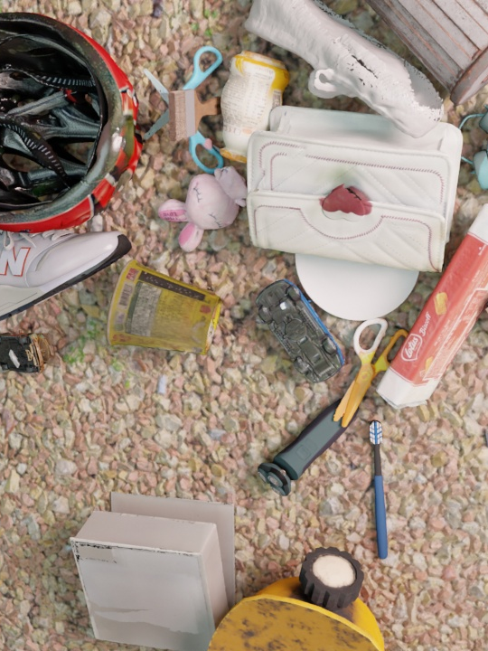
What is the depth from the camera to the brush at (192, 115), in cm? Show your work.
Edge pixels: (181, 89), (181, 140)
Real size across the view ~ 5.1 cm
Size in pixels = 140 - 89 = 51 px
Focal length ~ 830 px
Distance from the camera = focal length * real size / size in pixels = 830 * 5.1 / 51 = 83.0 cm
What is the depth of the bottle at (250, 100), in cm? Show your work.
Edge pixels: (265, 55), (230, 159)
Real size across the view ~ 11.2 cm
Size in pixels = sqrt((265 - 230)**2 + (159 - 55)**2) = 110 px
Distance from the camera = focal length * real size / size in pixels = 830 * 11.2 / 110 = 84.5 cm
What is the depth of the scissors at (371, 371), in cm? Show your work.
Edge pixels: (387, 323), (333, 417)
Real size across the view ~ 11.8 cm
Size in pixels = sqrt((387 - 333)**2 + (417 - 323)**2) = 108 px
Distance from the camera = focal length * real size / size in pixels = 830 * 11.8 / 108 = 90.7 cm
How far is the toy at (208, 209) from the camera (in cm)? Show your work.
Edge pixels: (162, 218), (234, 168)
Real size across the view ~ 9.6 cm
Size in pixels = sqrt((234 - 162)**2 + (218 - 168)**2) = 88 px
Distance from the camera = focal length * real size / size in pixels = 830 * 9.6 / 88 = 90.5 cm
